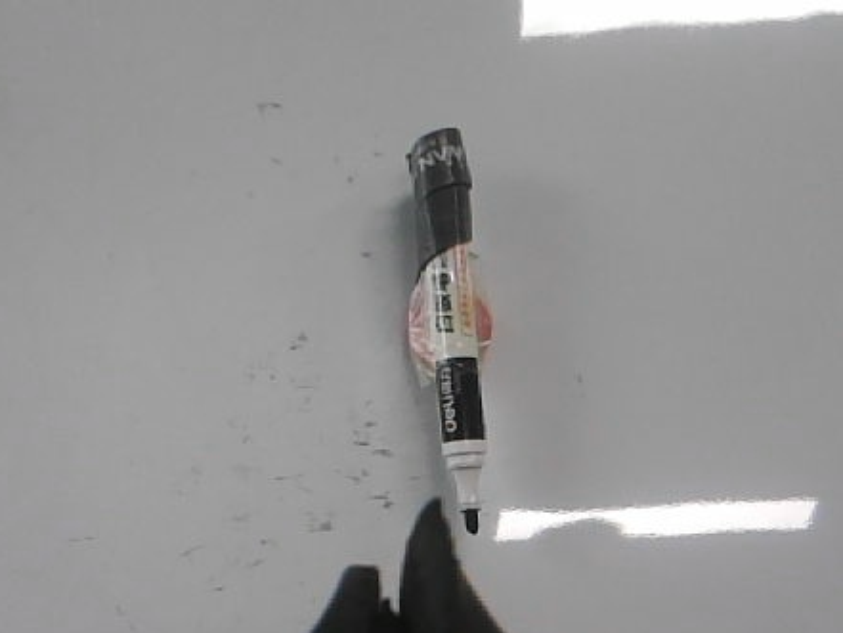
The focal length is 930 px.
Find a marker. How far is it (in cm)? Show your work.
Location: (436, 161)
Edges: (436, 131), (467, 528)
Span in pixels = sqrt((467 - 436)^2 + (528 - 131)^2) = 398 px
Physical span: about 13.5 cm
Distance = focal length * physical span / span in pixels = 930 * 13.5 / 398 = 31.5 cm
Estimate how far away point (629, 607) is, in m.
0.32
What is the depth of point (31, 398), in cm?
34.1
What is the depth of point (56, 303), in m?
0.35
